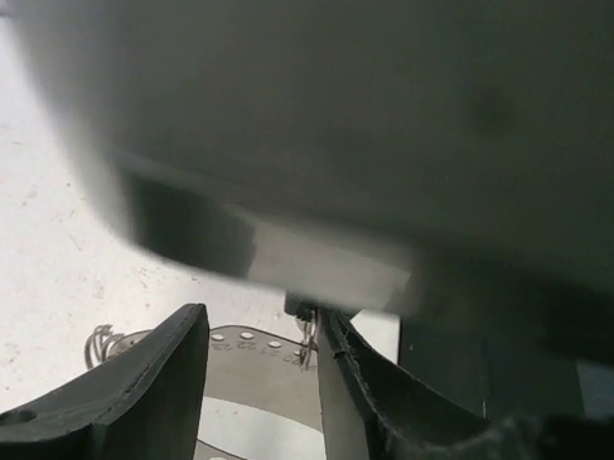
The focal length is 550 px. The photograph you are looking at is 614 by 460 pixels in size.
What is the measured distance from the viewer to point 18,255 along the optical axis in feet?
1.583

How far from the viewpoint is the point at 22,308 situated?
0.443m

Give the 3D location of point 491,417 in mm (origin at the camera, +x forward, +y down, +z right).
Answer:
(388, 134, 131)

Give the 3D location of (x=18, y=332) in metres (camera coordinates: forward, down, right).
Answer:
(0.428, 0.083, -0.236)

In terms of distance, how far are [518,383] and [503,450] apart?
412 millimetres

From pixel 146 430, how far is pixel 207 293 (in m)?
0.381

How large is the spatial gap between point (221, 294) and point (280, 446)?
0.141 meters

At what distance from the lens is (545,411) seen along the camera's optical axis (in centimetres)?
39.2

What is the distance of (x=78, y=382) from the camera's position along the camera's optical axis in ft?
0.282

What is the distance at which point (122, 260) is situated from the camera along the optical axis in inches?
18.90

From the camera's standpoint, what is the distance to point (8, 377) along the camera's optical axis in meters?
0.401

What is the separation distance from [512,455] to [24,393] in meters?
0.439

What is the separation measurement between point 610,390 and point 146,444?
0.417m

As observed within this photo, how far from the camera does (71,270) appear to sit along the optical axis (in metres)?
0.472

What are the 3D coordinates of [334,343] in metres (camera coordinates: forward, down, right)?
(0.114, 0.024, 0.006)

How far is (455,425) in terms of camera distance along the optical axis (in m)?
0.071

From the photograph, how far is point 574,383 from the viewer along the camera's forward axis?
40.7cm
